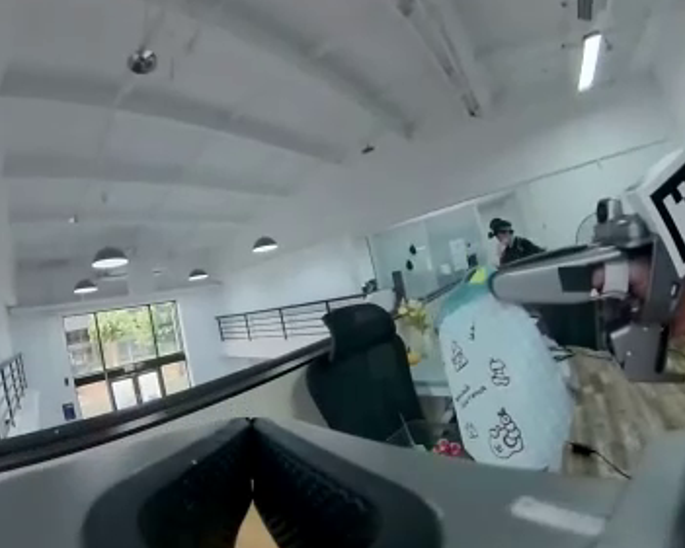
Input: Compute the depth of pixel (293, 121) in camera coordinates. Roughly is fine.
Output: about 419 cm
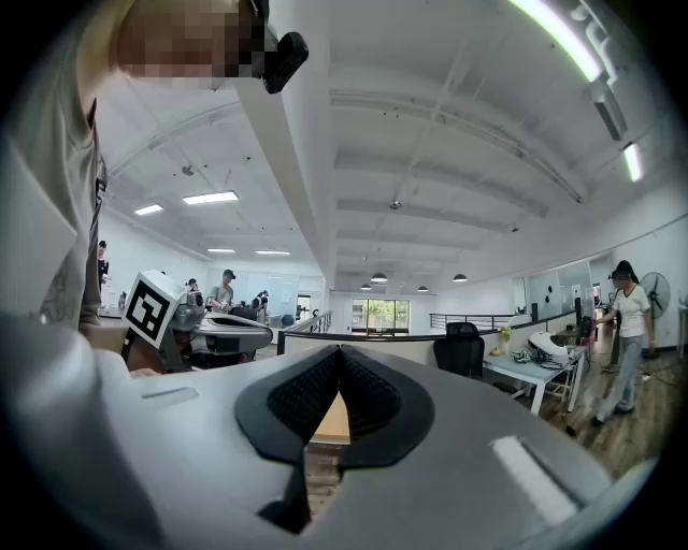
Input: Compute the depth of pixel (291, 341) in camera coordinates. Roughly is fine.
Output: about 129 cm
